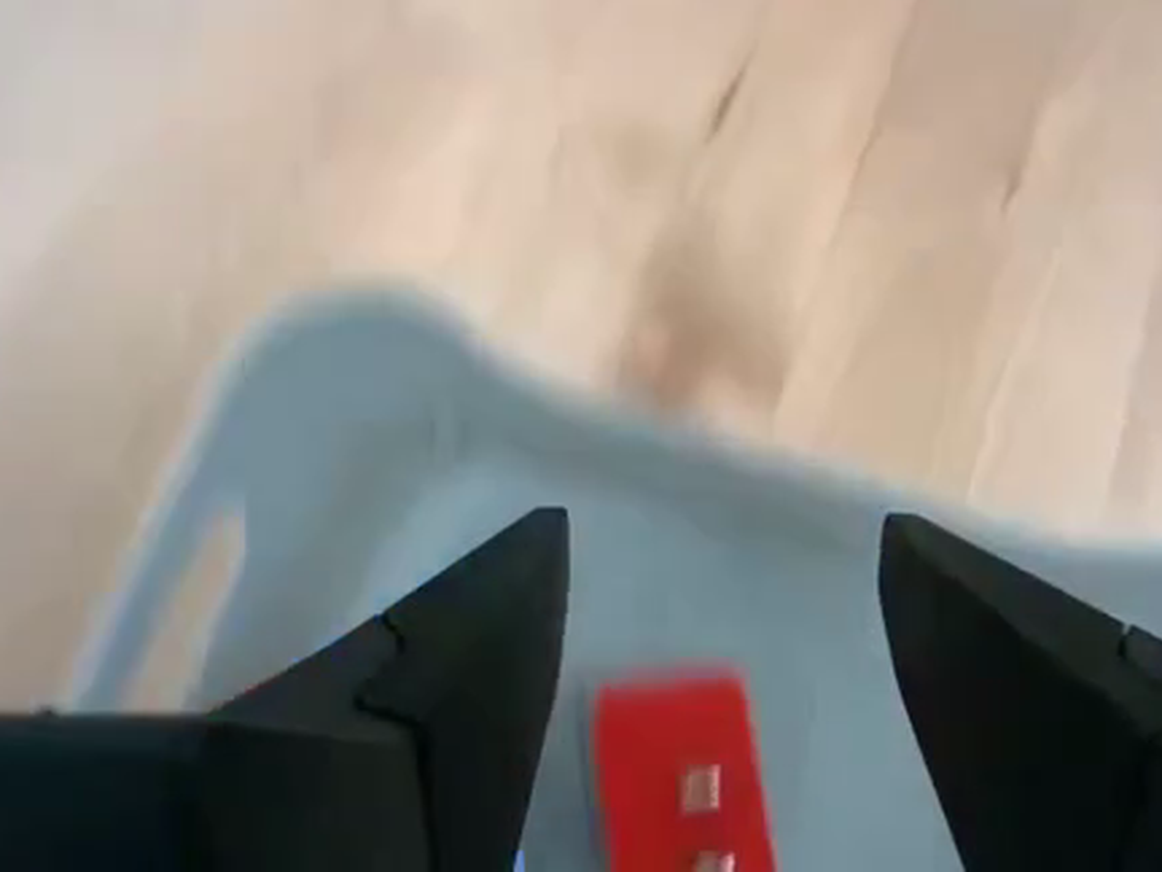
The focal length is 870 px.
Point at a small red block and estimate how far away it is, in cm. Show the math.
Position in the image: (673, 763)
Edges: (595, 787), (757, 766)
Size in pixels = sqrt((757 - 595)^2 + (787 - 766)^2) = 163 px
True size: about 2.9 cm
Distance = focal length * true size / size in pixels = 870 * 2.9 / 163 = 15.5 cm
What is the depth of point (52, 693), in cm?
19.0
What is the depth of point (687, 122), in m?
0.251
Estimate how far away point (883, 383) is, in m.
0.237
